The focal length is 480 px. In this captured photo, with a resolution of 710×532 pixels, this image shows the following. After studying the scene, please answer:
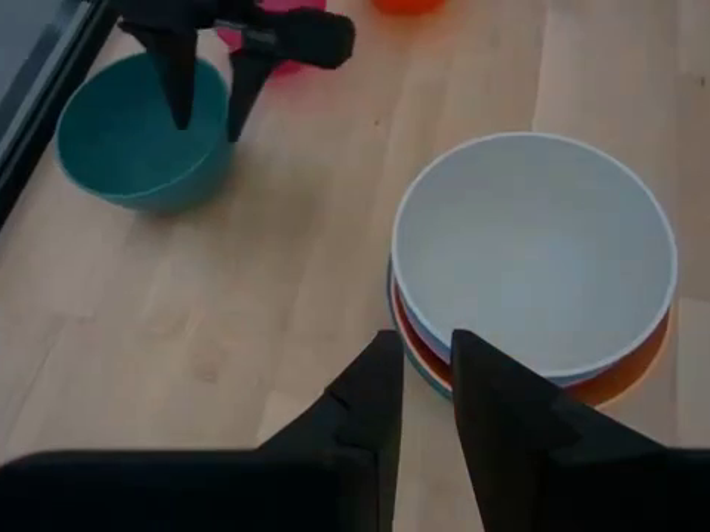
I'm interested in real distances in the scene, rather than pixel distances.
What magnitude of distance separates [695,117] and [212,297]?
0.467 metres

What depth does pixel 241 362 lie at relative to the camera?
39.3 cm

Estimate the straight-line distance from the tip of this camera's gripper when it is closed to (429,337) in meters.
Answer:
0.143

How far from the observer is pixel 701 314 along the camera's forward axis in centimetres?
35.6

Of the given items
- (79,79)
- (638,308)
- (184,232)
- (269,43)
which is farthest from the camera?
(79,79)

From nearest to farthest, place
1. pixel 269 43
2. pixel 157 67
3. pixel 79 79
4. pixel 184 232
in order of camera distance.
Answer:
pixel 269 43 < pixel 157 67 < pixel 184 232 < pixel 79 79

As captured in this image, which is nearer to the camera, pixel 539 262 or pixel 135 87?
pixel 539 262

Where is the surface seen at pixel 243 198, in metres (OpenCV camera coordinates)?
(-0.102, -0.062, 0.451)

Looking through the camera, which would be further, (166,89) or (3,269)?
(3,269)

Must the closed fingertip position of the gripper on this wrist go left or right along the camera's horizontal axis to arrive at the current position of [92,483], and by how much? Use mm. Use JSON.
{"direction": "left", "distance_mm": 37}

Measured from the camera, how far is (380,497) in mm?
61

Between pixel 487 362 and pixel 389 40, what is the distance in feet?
1.601

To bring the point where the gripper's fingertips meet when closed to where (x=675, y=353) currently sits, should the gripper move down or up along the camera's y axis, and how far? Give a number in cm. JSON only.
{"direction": "down", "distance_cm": 4.7}

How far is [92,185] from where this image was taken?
1.351 ft

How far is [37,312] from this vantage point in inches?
17.18

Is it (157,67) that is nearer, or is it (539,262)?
(539,262)

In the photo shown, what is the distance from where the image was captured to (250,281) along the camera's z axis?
1.374 ft

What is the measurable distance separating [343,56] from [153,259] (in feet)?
0.825

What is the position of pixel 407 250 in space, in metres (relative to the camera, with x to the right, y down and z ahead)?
(0.030, -0.009, 0.266)

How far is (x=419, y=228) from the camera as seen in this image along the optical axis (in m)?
0.272

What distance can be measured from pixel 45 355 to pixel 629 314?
446 millimetres

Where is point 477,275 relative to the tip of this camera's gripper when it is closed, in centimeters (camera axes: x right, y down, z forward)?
(5.5, -1.4, 17.1)

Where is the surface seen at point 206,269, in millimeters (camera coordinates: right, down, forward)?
(-129, 3, 429)

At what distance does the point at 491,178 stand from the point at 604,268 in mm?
82

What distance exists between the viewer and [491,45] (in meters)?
0.482

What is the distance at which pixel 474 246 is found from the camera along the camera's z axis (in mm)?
284

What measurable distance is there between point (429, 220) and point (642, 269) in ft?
0.380
